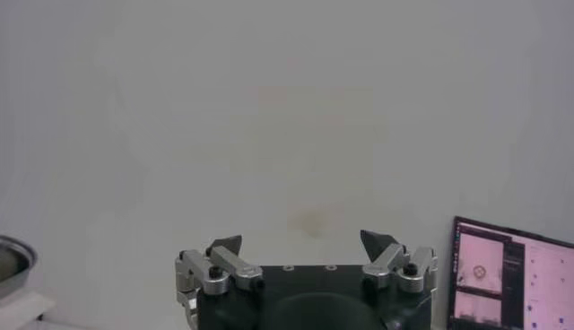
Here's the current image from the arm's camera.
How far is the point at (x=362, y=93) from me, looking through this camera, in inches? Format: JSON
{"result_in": 26.1}
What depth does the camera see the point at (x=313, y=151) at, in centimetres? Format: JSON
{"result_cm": 65.2}
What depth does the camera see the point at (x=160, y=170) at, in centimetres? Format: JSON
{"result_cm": 63.6}
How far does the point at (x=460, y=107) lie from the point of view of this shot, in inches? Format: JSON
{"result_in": 27.0}
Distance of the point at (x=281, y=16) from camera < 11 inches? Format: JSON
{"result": false}
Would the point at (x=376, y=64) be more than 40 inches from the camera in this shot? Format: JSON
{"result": false}
